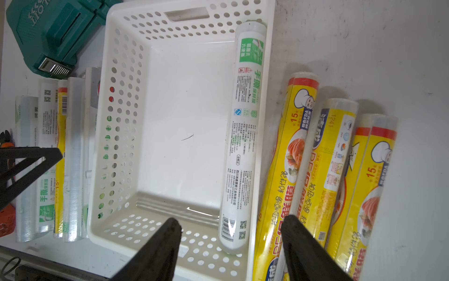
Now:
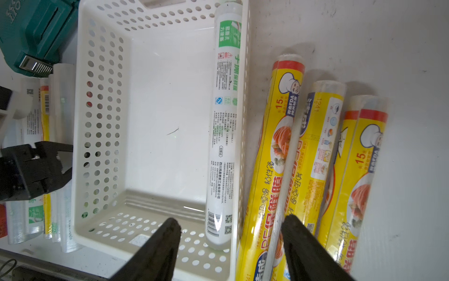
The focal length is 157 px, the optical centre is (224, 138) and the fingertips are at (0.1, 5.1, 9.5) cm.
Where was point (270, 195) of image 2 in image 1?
[283, 203]
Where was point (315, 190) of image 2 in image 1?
[327, 200]
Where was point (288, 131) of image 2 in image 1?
[301, 143]
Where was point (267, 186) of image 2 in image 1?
[280, 194]
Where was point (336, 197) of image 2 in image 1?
[347, 208]
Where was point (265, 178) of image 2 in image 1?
[278, 187]
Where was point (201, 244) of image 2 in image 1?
[215, 248]
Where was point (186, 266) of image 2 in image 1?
[202, 269]
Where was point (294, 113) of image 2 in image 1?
[308, 127]
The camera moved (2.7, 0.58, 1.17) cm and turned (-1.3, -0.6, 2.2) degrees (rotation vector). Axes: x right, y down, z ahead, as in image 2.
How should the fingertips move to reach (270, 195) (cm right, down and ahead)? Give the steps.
Match in image 1: (283, 203)
Lens distortion: small
Corrected for the turn = (283, 203) rotated by (1.3, 0.6, -2.2) degrees = (287, 197)
Disparity in x = 287 - 270 = 17 px
Pixels from centre = 287 - 224 = 63 px
Depth = (focal length * move right - pixels from centre * move ahead) / disparity = (157 * 2.7 - 63 * 1.17) / 17 = (423.9 - 73.71) / 17 = 350.19 / 17 = 20.6 cm
Right of the camera ~ 6.0 cm
Down from the camera ~ 7.0 cm
Offset = (right, down, depth) - fingertips = (6.0, 7.0, 20.6) - (0.1, 5.1, 9.5) = (5.9, 1.9, 11.1) cm
Between the fingers? no
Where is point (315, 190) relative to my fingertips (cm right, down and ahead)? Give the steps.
Match in image 1: (327, 200)
Lens distortion: small
Corrected for the turn = (327, 200) rotated by (1.3, 0.6, -2.2) degrees = (331, 192)
Disparity in x = 331 - 315 = 16 px
Pixels from centre = 331 - 224 = 107 px
Depth = (focal length * move right - pixels from centre * move ahead) / disparity = (157 * 2.7 - 107 * 1.17) / 16 = (423.9 - 125.19) / 16 = 298.71 / 16 = 18.7 cm
Right of the camera ~ 10.7 cm
Down from the camera ~ 5.8 cm
Offset = (right, down, depth) - fingertips = (10.7, 5.8, 18.7) - (0.1, 5.1, 9.5) = (10.6, 0.7, 9.2) cm
Between the fingers? no
